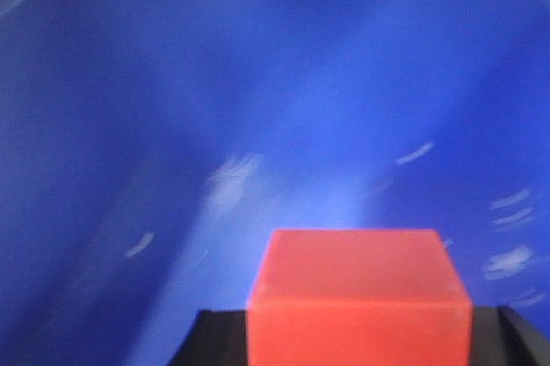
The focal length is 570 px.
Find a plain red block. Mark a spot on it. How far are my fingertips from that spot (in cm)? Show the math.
Where the fingertips would meet: pixel (352, 336), depth ≈ 12.0 cm
Plain red block: pixel (355, 352), depth ≈ 8.6 cm
Ahead = object depth - fingertip depth = 8.6 - 12.0 = -3.4 cm
Right of the fingertips ≈ 0.1 cm
Down from the fingertips ≈ -0.6 cm
Distance = √(ahead² + right² + down²) = √((-3.4)² + 0.1² + (-0.6)²) = 3.5 cm
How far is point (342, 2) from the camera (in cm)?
38.2
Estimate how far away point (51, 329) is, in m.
0.361
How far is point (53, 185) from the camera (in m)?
0.373
